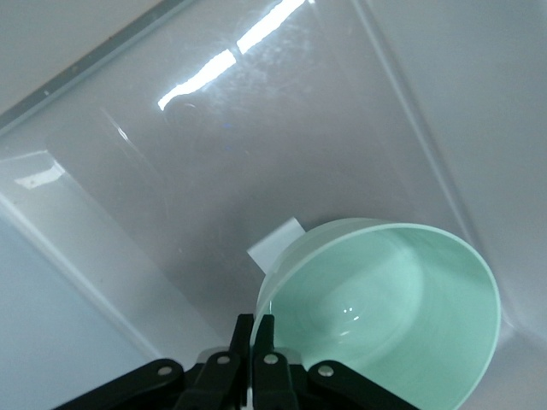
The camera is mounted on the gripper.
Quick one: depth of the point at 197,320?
about 20.7 cm

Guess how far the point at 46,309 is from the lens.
about 18.2 cm

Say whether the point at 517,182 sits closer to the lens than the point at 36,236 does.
no

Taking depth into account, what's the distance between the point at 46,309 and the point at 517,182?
about 29.1 cm

